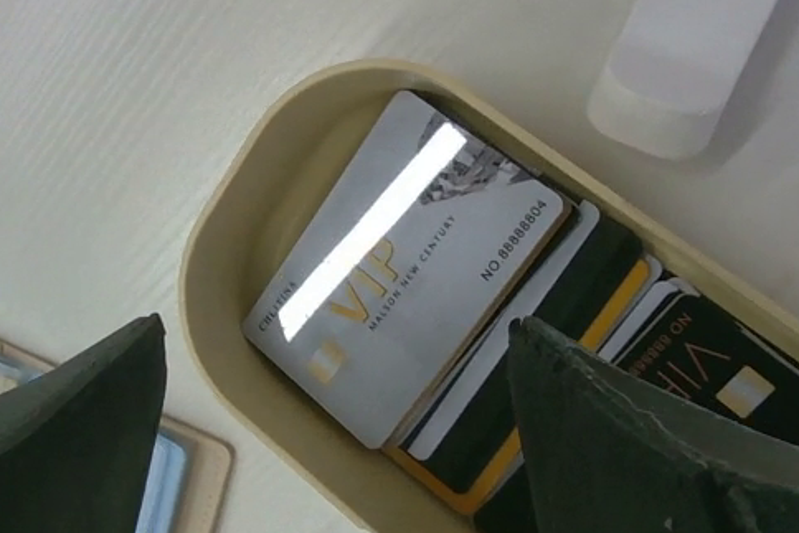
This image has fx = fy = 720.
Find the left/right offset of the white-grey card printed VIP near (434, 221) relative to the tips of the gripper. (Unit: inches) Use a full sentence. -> The side-to-side move that centers the gripper on the white-grey card printed VIP near (434, 221) is 1.0 inches to the right.
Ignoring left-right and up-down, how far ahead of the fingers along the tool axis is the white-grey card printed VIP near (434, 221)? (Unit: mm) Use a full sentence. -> In the pointing direction, the distance still to close between the jaws and the white-grey card printed VIP near (434, 221) is 44 millimetres.
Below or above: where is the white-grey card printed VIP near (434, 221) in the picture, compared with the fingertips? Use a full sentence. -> In the picture, the white-grey card printed VIP near (434, 221) is above the fingertips.
